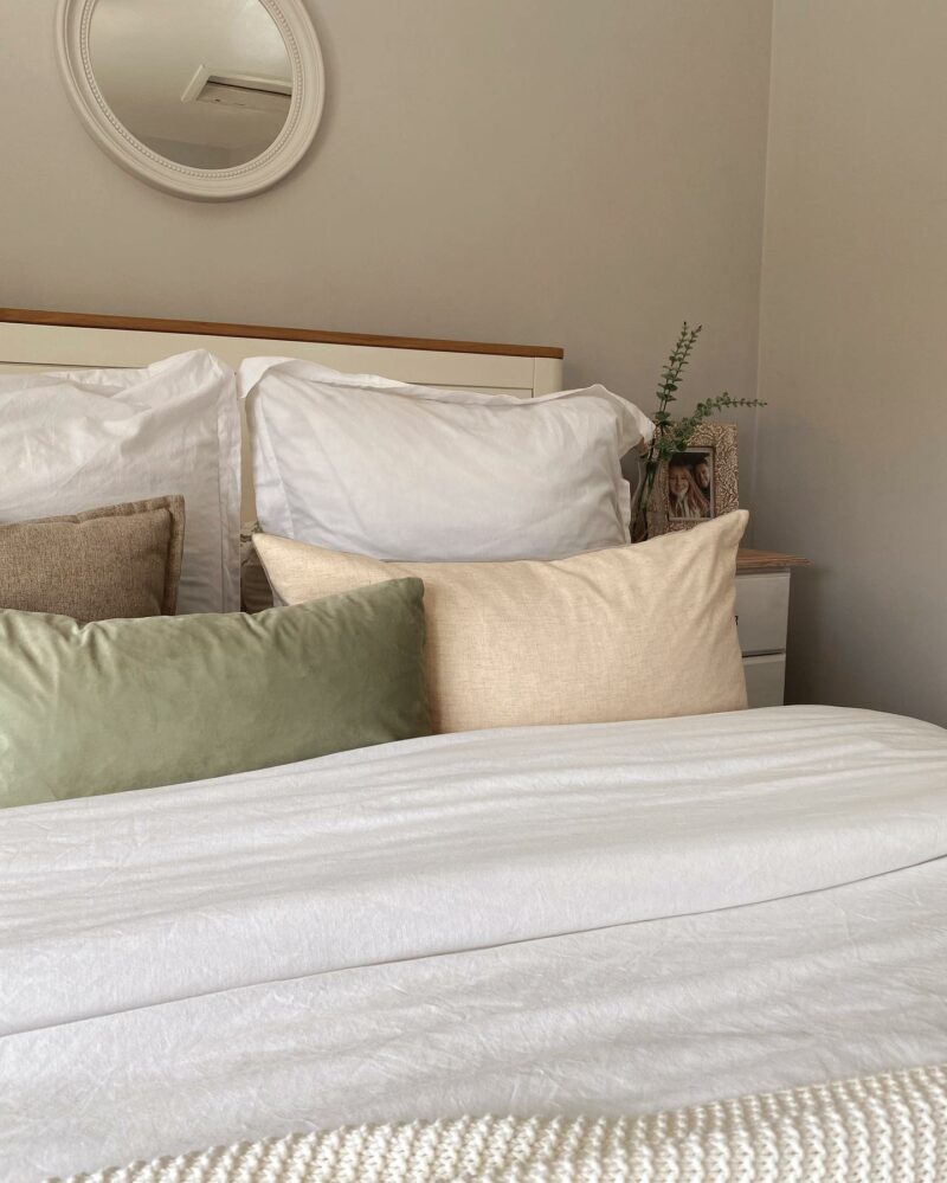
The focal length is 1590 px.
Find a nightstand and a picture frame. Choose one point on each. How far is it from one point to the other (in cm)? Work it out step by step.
Nightstand: at (764, 621), depth: about 288.7 cm
Picture frame: at (697, 480), depth: about 310.6 cm
Difference across the image: about 28.6 cm
Depth difference = 310.6 - 288.7 = 21.9 cm
Total distance = sqrt(difference across the image^2 + depth difference^2) = sqrt(28.6^2 + 21.9^2) = 36.0 cm
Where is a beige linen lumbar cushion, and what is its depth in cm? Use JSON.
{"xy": [559, 628], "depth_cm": 216.2}
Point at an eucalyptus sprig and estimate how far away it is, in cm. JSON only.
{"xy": [684, 425], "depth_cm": 299.2}
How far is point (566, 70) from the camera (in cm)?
306.7
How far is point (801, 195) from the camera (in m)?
3.26
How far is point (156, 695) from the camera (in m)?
1.94
